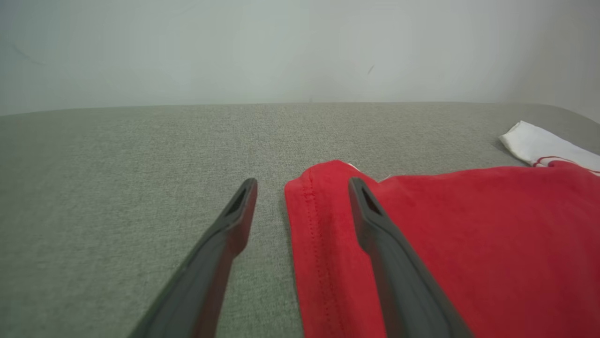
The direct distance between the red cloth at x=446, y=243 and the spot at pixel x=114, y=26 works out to 437 mm.
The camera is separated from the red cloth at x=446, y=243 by 135 mm.
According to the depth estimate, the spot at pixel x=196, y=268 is 64 mm from the camera.
